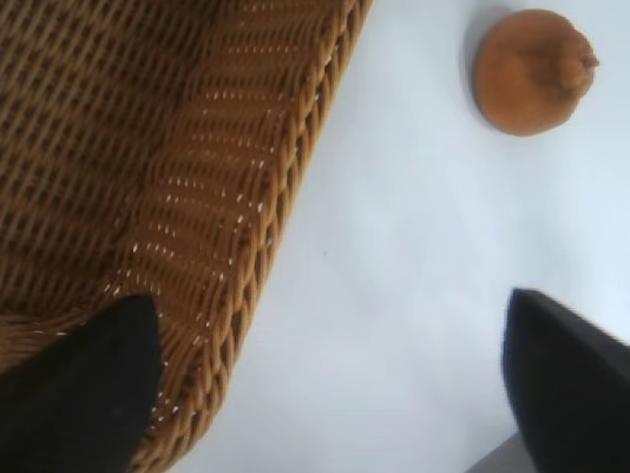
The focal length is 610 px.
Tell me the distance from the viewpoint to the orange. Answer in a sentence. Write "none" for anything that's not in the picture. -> I'd say 16.1in.
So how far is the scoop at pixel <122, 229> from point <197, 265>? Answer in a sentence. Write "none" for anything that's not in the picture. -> none
